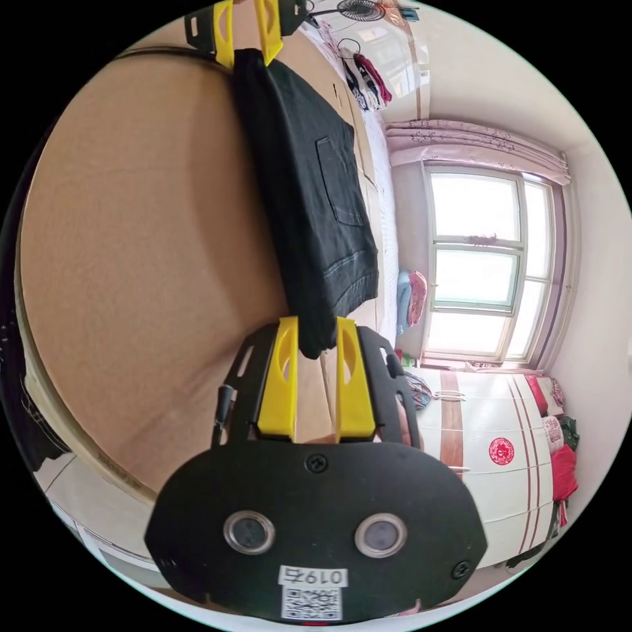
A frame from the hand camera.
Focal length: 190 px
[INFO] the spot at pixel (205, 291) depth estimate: 0.11m.
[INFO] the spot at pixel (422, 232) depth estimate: 1.85m.
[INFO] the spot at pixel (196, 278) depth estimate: 0.11m.
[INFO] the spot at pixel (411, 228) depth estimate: 1.87m.
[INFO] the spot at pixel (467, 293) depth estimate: 2.02m.
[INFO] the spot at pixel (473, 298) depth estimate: 2.00m.
